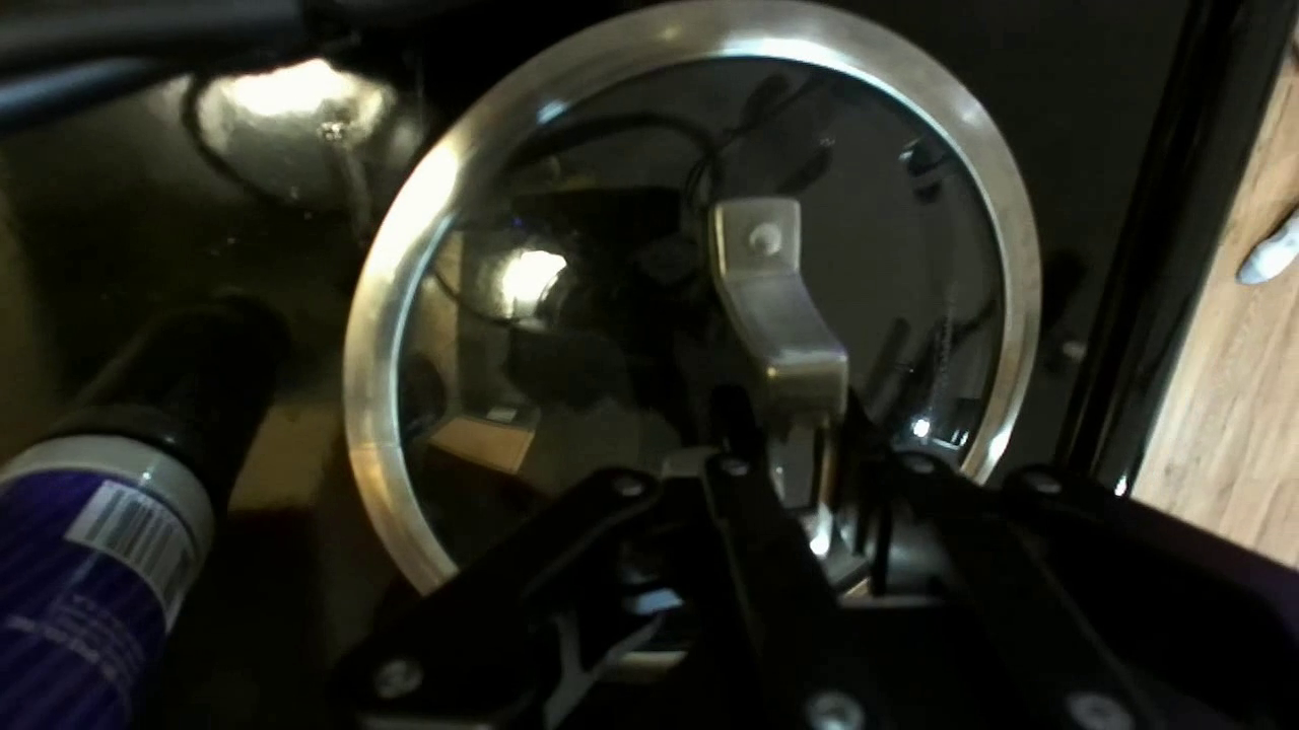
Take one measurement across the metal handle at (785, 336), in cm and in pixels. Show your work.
Actual size ≈ 6.6 cm
Opposite edges: (745, 199), (834, 498)
Apparent size = √((834 − 745)² + (498 − 199)²) = 312 px
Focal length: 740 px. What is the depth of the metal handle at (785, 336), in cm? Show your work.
Depth = focal length × actual size / apparent size = 740 × 6.6 / 312 = 15.7 cm
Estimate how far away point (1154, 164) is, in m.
0.217
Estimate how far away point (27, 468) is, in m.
0.151
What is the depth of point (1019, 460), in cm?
25.2
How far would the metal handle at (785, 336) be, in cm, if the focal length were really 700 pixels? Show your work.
Depth = focal length × actual size / apparent size = 700 × 6.6 / 312 = 14.8 cm
